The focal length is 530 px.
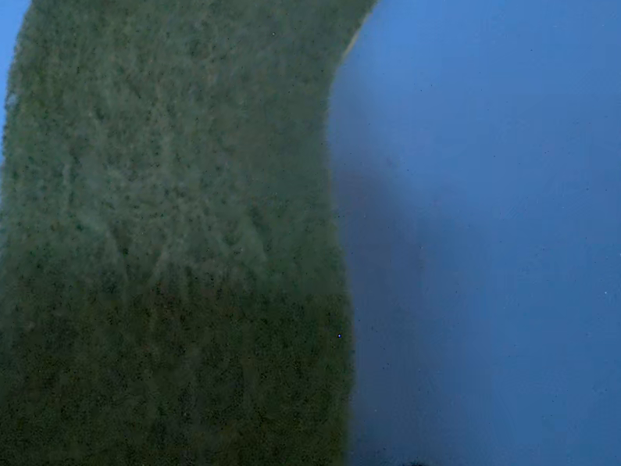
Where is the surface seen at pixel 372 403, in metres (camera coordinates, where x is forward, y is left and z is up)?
(0.114, -0.010, -0.031)

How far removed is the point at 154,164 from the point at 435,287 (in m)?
0.06

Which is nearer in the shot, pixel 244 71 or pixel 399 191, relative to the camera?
pixel 244 71

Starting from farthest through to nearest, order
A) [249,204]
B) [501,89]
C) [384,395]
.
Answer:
[501,89] → [384,395] → [249,204]

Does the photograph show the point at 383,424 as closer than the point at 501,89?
Yes

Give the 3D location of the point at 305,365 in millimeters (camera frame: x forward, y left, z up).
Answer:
(91, 2, -20)

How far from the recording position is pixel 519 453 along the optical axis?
0.12 meters

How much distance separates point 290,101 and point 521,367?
67mm

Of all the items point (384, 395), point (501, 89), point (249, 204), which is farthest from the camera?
point (501, 89)

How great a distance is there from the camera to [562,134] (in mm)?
135

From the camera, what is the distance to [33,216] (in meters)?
0.09

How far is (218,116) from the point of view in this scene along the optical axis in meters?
0.10

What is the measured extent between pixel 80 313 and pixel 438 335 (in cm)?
7.2

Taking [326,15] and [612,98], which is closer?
[326,15]

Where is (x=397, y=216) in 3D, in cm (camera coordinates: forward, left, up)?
(12.4, -1.7, 0.4)

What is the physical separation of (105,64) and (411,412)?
0.09 metres

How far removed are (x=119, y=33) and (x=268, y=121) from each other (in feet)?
0.12

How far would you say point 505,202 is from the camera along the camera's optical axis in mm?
129

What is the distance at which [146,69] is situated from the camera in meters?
0.10

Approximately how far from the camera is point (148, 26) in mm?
100

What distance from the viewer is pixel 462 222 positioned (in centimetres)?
12.6

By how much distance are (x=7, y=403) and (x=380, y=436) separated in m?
0.07

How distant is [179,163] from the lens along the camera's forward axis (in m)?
0.10
